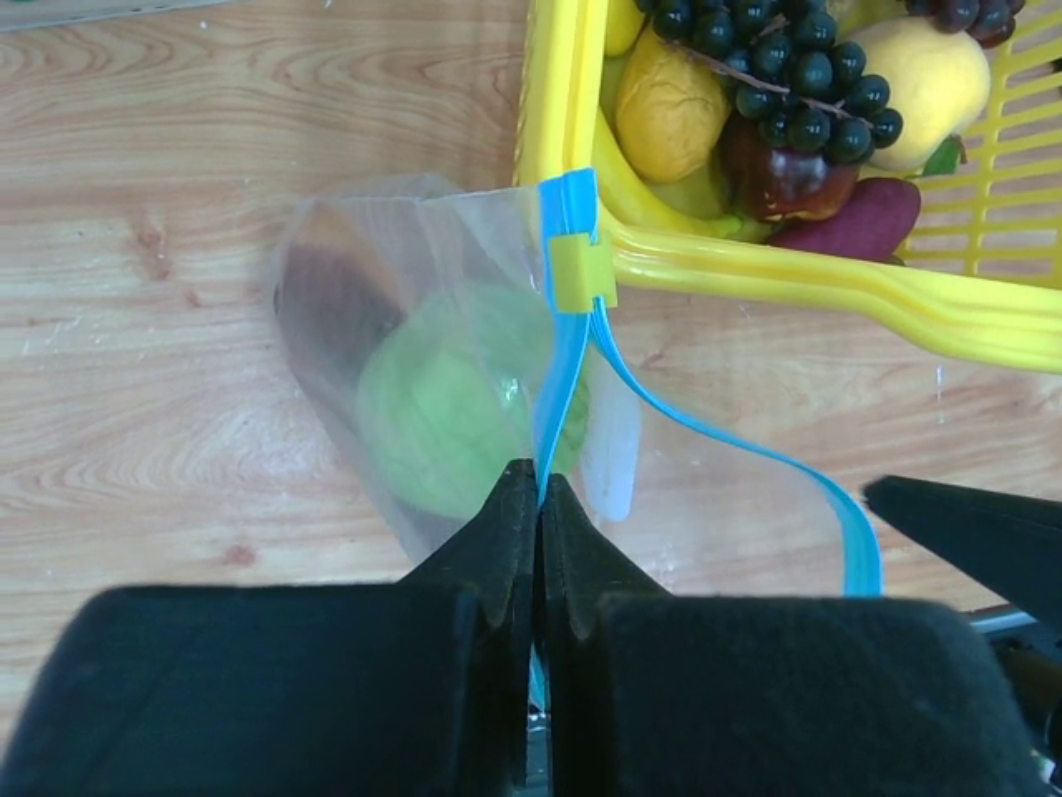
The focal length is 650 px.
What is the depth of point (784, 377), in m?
0.423
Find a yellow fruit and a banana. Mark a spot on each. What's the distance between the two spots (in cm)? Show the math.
Yellow fruit: pixel (672, 108), depth ≈ 32.7 cm
Banana: pixel (633, 203), depth ≈ 34.5 cm
Gap in the image plane ≈ 4.7 cm
Depth gap = 34.5 - 32.7 = 1.8 cm
Distance = √(gap in the image plane² + depth gap²) = √(4.7² + 1.8²) = 5.0 cm
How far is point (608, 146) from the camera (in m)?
0.341
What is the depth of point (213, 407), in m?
0.349
